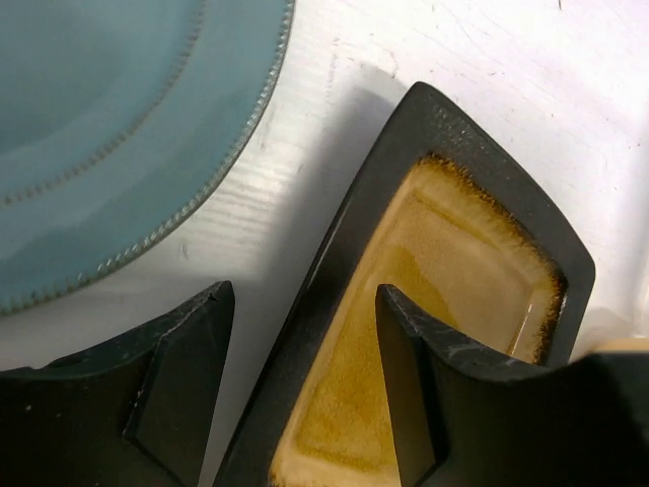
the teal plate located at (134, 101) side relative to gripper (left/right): Left.
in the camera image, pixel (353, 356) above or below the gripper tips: Below.
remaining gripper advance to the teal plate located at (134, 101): 2.7 cm.
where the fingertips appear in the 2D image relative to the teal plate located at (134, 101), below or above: Below.
